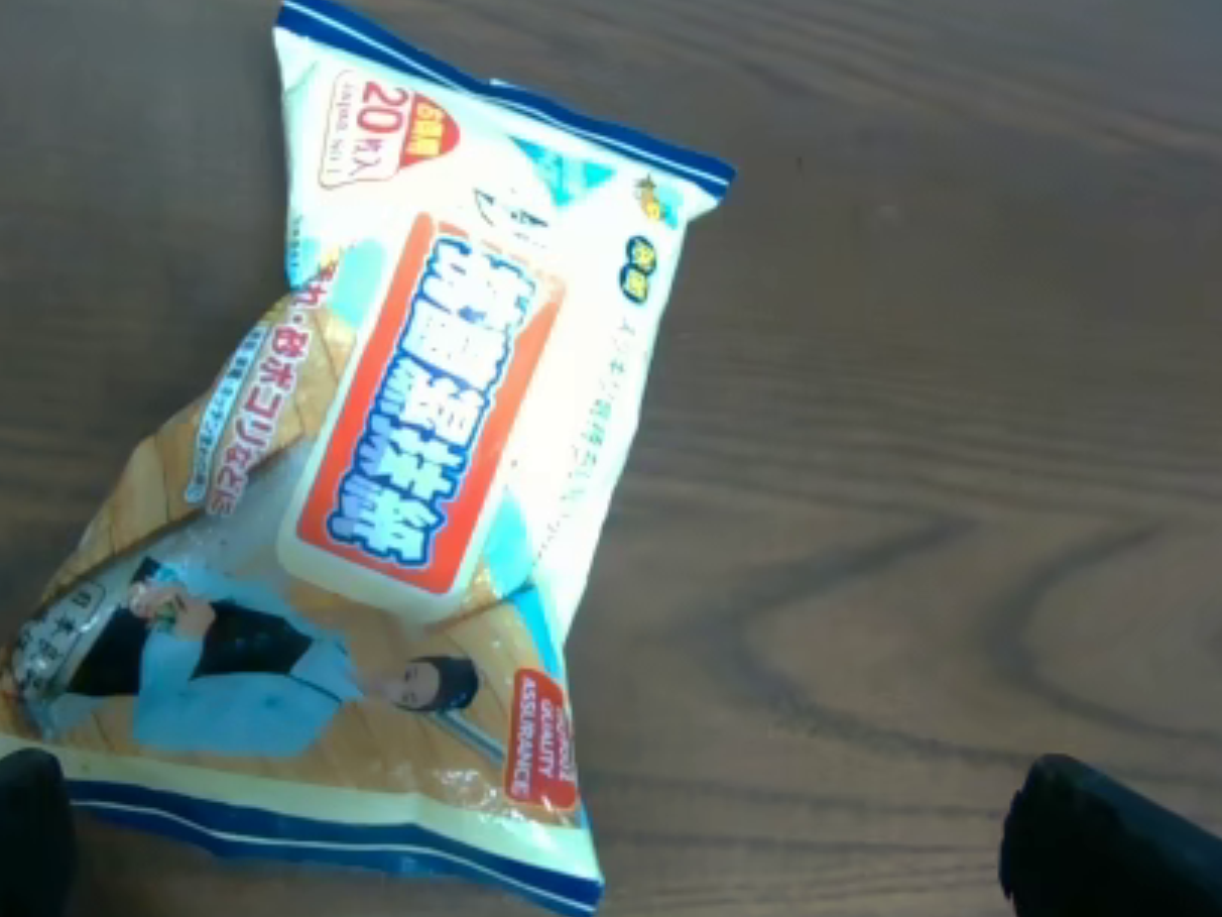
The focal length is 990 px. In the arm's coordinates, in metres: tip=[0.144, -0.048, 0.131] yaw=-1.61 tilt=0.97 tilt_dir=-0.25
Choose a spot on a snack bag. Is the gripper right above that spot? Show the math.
Snack bag: pixel (279, 673)
Where the gripper would land: (341, 897)
Gap right in the picture ≈ -0.021 m
Gap up in the picture ≈ 0.040 m
Picture right, in the arm's axes = (cos(yaw), sin(yaw)) = (cos(-1.61), sin(-1.61)) = (-0.039, -0.999)
Picture up, in the arm's axes = (-sin(yaw), cos(yaw)) = (0.999, -0.039)
Move = gap right · picture right + gap up · picture up = -0.021 · (-0.039, -0.999) + 0.040 · (0.999, -0.039) = (0.041, 0.019) m
New position = tip + move = (0.144, -0.048) + (0.041, 0.019) = (0.185, -0.029) m
Length of the move = √(0.041² + 0.019²) = 0.045 m
Lined up (within 0.02 m)? 0.045 ≥ 0.02, so no
